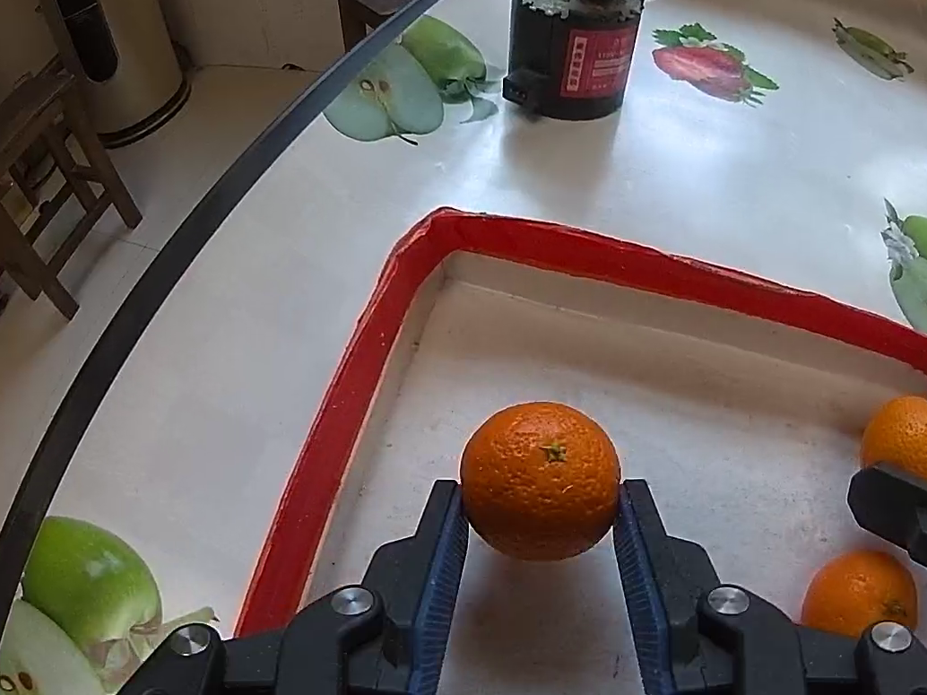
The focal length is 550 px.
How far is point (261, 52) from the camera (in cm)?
146.6
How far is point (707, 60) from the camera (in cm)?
28.1
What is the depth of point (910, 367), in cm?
16.1
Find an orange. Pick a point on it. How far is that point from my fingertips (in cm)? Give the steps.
Where the fingertips would meet: pixel (536, 497), depth: about 13.1 cm
Orange: pixel (538, 471), depth: about 10.6 cm
Ahead = object depth - fingertip depth = 10.6 - 13.1 = -2.5 cm
Right of the fingertips: about 0.0 cm
Down from the fingertips: about -1.2 cm
Straight-line distance = sqrt(ahead^2 + right^2 + down^2) = sqrt((-2.5)^2 + 0.0^2 + (-1.2)^2) = 2.8 cm
